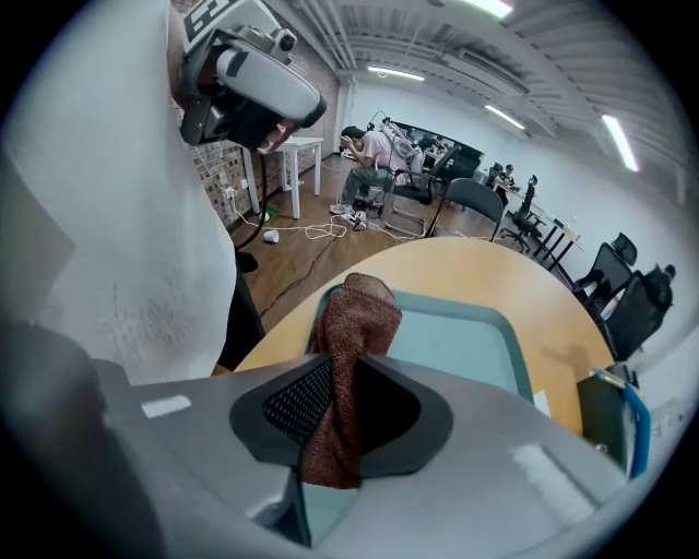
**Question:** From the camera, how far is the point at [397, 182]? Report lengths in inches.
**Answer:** 57.8 in

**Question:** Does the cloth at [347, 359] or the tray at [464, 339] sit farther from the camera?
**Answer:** the tray

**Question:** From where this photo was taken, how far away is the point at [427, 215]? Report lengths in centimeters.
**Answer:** 219.1 cm

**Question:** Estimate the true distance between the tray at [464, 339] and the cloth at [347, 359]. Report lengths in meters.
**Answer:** 0.141 m

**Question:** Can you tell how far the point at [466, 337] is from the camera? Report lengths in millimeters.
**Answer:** 154 mm

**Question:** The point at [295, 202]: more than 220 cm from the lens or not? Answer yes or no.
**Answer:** no

